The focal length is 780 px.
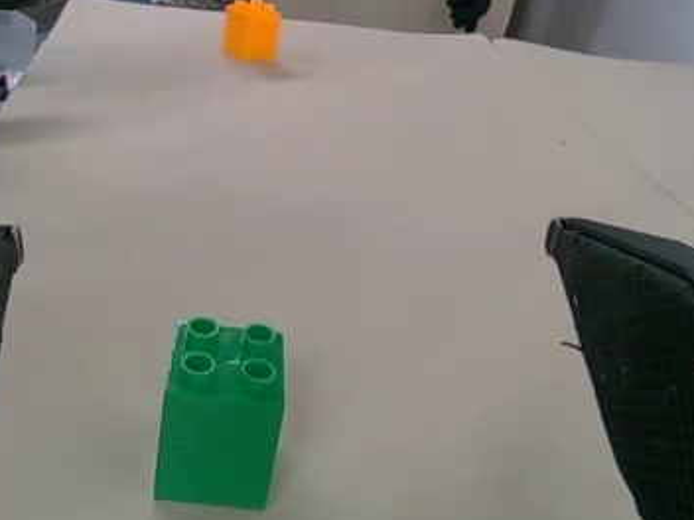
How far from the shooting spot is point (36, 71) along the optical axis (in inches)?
19.20

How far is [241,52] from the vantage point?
0.593 meters

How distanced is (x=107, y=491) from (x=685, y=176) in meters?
0.435

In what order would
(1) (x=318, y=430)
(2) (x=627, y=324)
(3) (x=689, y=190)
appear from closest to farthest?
(2) (x=627, y=324) < (1) (x=318, y=430) < (3) (x=689, y=190)

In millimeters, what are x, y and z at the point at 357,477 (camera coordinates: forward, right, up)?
(242, 3, -65)

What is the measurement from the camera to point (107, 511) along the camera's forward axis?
0.212 meters

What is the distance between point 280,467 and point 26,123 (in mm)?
274

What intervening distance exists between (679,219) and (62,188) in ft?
1.105

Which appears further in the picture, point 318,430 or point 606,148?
point 606,148

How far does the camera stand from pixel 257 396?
0.205 metres

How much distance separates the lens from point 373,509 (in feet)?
0.764

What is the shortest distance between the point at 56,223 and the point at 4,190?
0.039m

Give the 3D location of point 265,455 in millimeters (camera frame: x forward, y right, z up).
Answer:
(214, -23, -52)

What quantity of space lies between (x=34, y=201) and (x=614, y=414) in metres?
0.307

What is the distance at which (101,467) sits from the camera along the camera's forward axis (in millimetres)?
224

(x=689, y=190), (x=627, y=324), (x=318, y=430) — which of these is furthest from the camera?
(x=689, y=190)

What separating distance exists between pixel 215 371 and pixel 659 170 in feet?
1.340

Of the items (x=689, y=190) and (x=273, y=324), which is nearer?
(x=273, y=324)

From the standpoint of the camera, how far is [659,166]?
0.531 m

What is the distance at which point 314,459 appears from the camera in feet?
0.803

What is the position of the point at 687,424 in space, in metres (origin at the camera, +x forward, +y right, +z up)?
(0.081, 0.033, -0.016)

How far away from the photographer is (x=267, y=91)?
0.539m

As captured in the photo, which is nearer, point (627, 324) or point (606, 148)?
point (627, 324)
